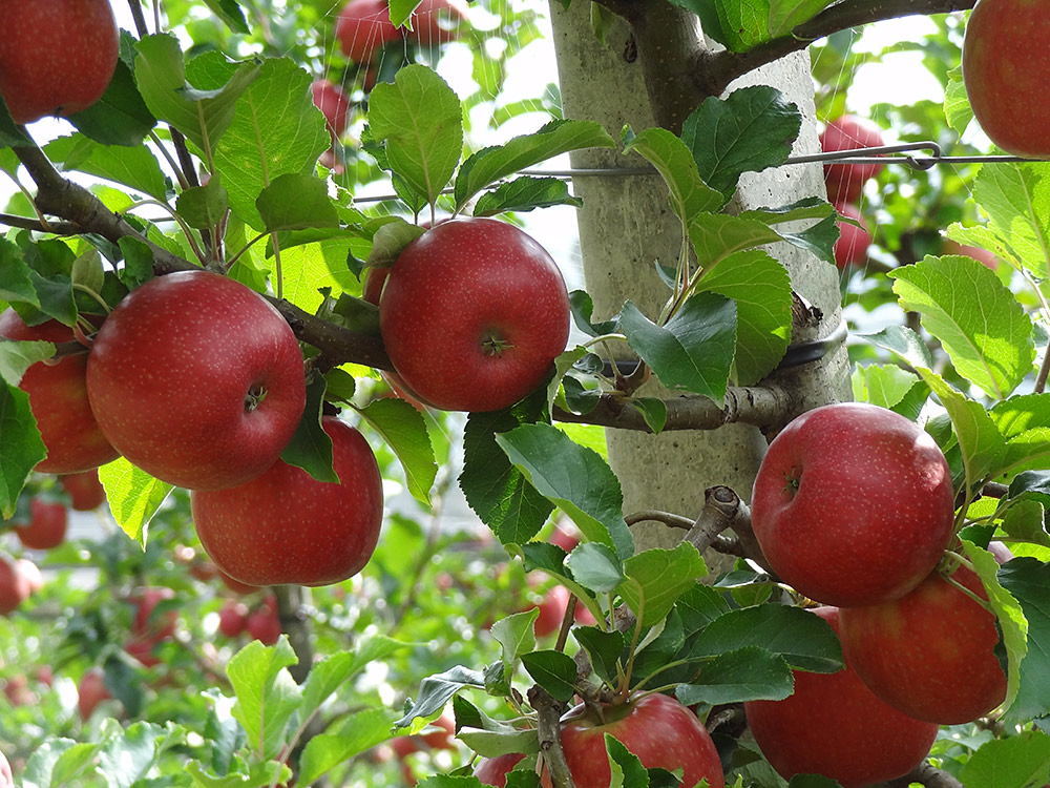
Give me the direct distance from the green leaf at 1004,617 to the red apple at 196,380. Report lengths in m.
0.318
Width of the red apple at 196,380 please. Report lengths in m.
0.084
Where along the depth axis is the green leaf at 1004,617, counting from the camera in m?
0.593
